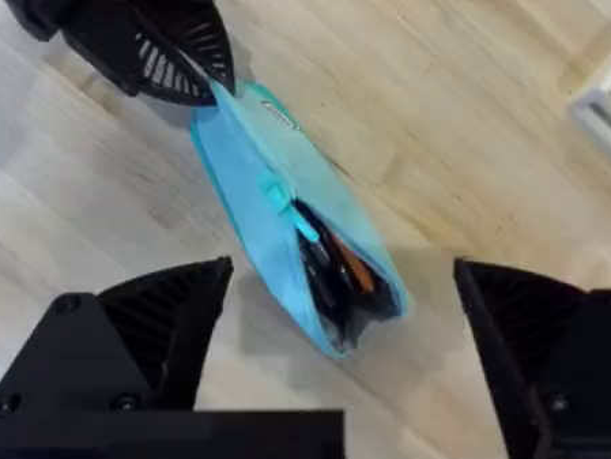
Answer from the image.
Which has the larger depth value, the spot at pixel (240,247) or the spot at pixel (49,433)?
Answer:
The spot at pixel (240,247).
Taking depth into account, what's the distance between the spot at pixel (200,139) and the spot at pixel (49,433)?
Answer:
13.0 inches.
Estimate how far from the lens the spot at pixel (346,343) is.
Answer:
14.9 inches.
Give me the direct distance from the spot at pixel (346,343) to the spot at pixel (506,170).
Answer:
8.6 inches.
